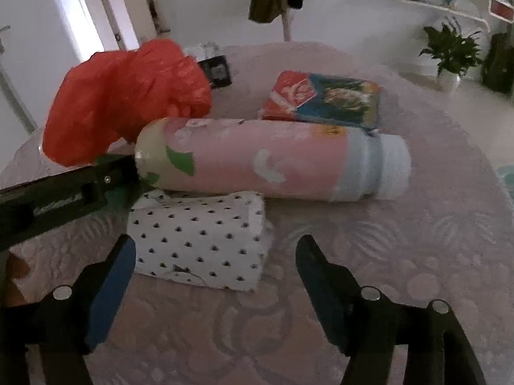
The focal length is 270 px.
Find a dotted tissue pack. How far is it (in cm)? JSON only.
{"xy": [197, 243], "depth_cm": 14.5}
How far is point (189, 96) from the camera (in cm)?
19.2
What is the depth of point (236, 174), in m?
0.15
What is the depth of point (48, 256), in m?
0.18
